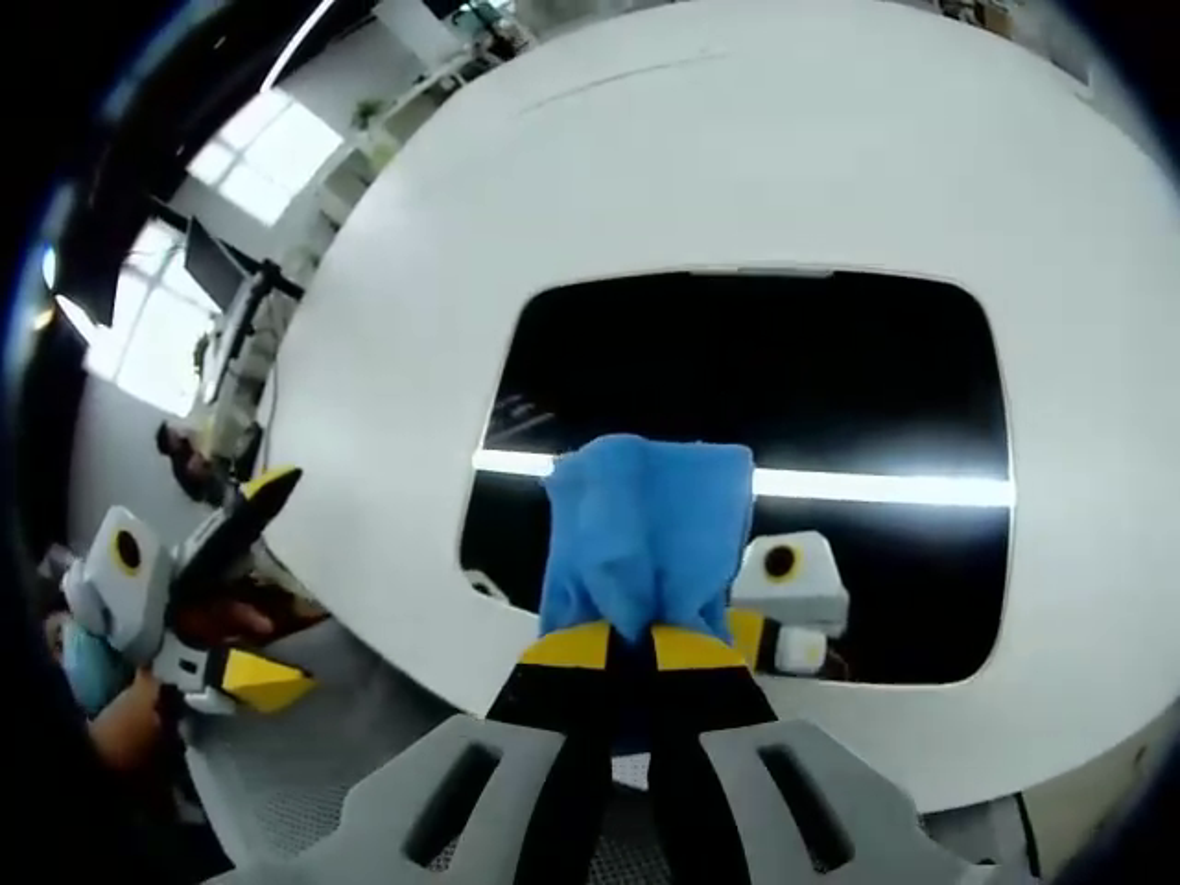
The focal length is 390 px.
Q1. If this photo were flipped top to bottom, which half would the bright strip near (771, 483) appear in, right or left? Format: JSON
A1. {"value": "right"}

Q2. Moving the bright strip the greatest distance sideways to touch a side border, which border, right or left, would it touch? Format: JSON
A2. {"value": "left"}

